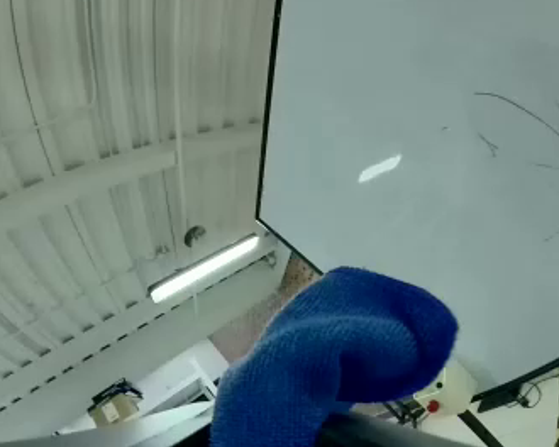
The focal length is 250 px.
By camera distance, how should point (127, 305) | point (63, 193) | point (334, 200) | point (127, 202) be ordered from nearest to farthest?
1. point (334, 200)
2. point (63, 193)
3. point (127, 202)
4. point (127, 305)

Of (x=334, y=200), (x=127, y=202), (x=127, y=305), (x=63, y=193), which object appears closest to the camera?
(x=334, y=200)

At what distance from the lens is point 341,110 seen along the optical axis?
620mm

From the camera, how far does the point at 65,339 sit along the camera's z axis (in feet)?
6.137

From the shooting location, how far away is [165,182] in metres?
1.996

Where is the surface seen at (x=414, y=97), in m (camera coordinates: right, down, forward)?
(0.266, -0.260, 0.487)

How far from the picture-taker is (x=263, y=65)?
1991mm

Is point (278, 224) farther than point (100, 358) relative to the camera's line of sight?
No

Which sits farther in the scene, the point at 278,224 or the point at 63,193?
the point at 63,193

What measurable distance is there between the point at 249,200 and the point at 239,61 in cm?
132.5

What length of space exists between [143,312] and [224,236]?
1238mm

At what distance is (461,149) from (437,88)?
4.81 inches

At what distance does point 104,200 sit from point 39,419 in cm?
246.6

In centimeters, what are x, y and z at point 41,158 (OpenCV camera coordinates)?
(-144.0, -48.8, 125.6)

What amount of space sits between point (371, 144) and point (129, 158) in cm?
165.6

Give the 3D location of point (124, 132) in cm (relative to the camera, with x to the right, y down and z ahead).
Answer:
(-101.9, -65.3, 158.5)

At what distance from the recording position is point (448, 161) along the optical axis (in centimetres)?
48.4

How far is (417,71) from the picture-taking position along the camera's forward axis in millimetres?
461

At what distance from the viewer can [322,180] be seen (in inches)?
29.36

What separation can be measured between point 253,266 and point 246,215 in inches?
40.70

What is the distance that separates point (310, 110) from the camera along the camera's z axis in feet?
2.215

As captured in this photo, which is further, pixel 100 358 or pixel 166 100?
pixel 100 358

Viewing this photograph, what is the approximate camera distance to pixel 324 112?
0.654 meters
